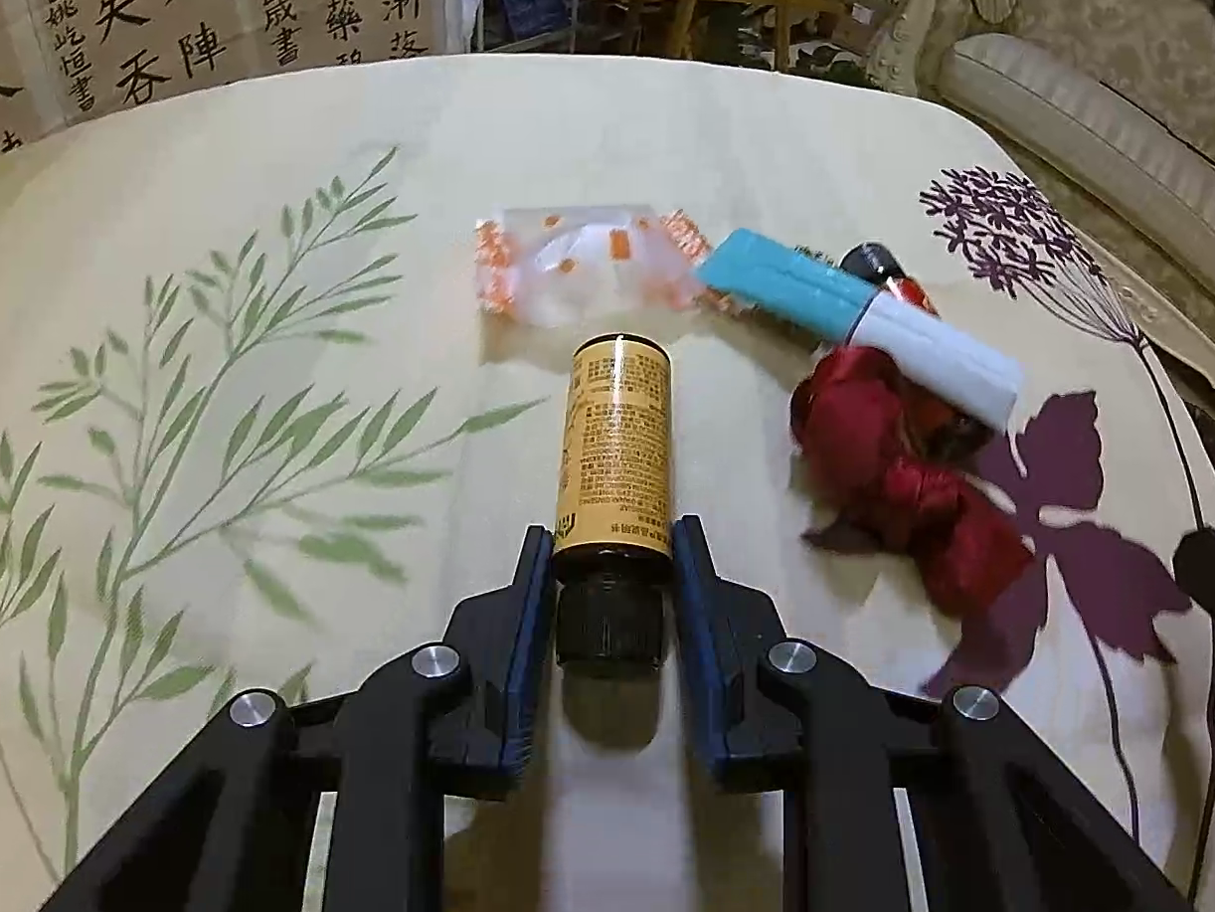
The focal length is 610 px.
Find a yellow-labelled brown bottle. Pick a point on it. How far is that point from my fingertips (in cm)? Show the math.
Where the fingertips would meet: at (609, 553), depth ≈ 13.1 cm
Yellow-labelled brown bottle: at (611, 526), depth ≈ 11.0 cm
Forward = object depth − fingertip depth = 11.0 − 13.1 = -2.1 cm
Right of the fingertips ≈ 0.0 cm
Down from the fingertips ≈ -1.1 cm
Straight-line distance = √(forward² + right² + down²) = √((-2.1)² + 0.0² + (-1.1)²) = 2.4 cm
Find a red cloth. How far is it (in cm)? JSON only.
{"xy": [921, 508], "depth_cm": 11.8}
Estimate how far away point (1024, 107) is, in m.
1.037
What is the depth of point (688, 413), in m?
0.154
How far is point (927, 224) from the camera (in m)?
0.220
